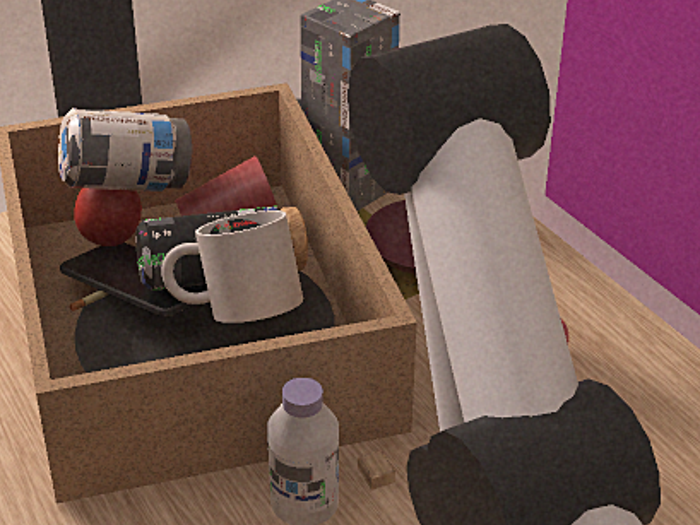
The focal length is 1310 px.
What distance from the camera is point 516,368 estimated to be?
68.0cm

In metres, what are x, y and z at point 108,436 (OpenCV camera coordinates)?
(-0.188, 0.136, 1.012)

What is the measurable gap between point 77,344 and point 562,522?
613 mm

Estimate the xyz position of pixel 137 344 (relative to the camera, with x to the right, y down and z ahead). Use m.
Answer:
(-0.194, 0.075, 1.183)

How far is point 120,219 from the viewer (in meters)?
1.229

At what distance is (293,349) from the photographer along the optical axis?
3.329 ft

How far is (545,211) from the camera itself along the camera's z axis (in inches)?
115.95

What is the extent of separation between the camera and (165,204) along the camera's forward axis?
4.489 ft

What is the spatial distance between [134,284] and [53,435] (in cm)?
22.6

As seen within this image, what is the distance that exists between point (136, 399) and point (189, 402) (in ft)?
0.141

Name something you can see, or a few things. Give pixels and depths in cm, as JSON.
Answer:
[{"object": "jar", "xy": [124, 151], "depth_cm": 118.1}, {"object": "bottle", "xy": [303, 455], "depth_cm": 97.6}, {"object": "block", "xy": [375, 469], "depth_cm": 105.2}]

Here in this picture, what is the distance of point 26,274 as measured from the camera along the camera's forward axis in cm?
108.1

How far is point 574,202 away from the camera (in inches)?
114.14

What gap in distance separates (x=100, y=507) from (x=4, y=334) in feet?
0.803

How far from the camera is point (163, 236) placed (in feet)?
3.736
